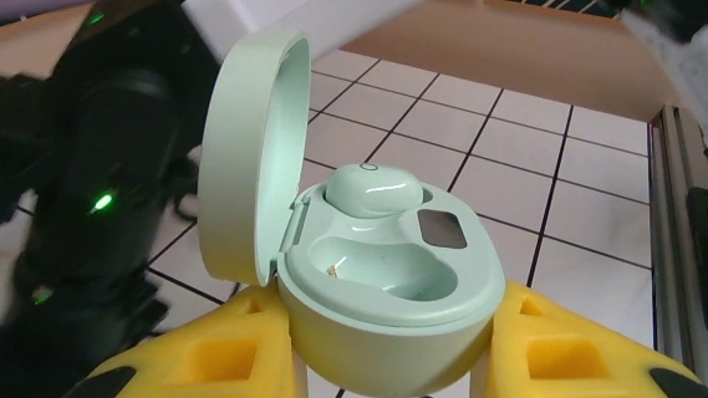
1. Taking horizontal pixel position as a number rising toward the right, does the lid score lower than the seated mint earbud at 362,189?
yes
2. Suppose the seated mint earbud at 362,189 is moved to where the lid now sits. Which way does it go in the image, right or left?
left
3. If the two were slid sideways, each keeping its distance from the camera, until they overlapped in the picture, which of the lid or the seated mint earbud at 362,189 would be partly hidden?
the seated mint earbud
4. If this photo were flipped upside down, would the lid appear below the seated mint earbud at 362,189?
yes
